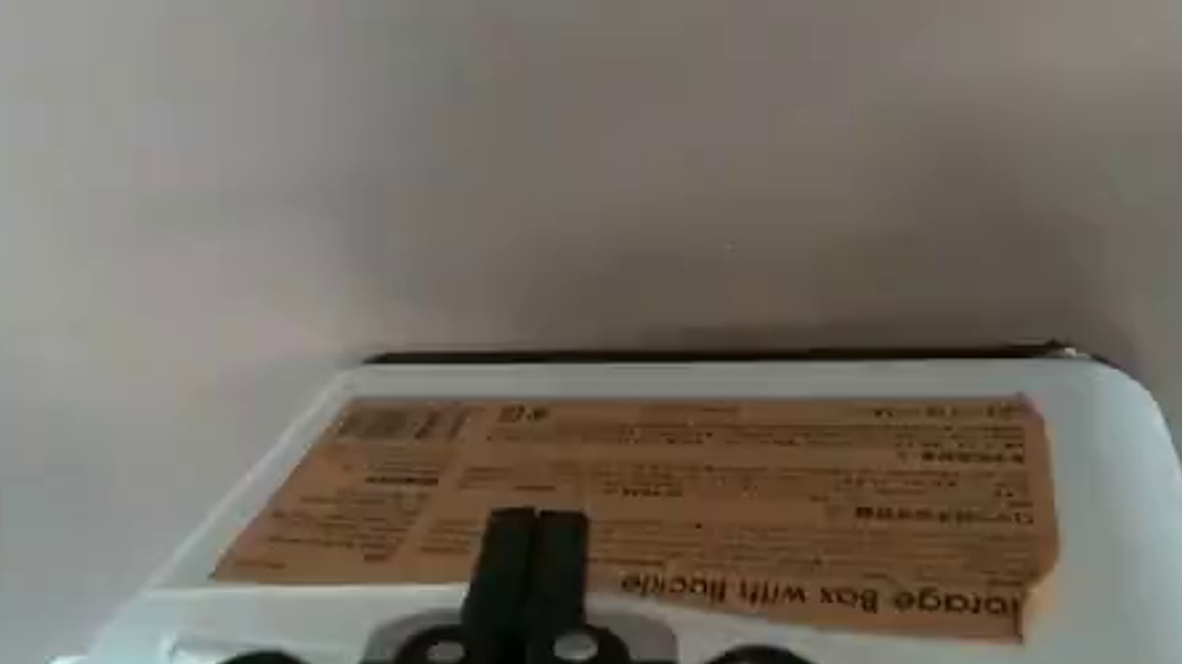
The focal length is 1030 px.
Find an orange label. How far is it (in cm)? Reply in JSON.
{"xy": [891, 513], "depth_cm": 17.9}
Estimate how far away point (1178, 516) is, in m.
0.17
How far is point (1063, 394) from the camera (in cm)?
20.3
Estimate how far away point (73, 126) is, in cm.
26.5
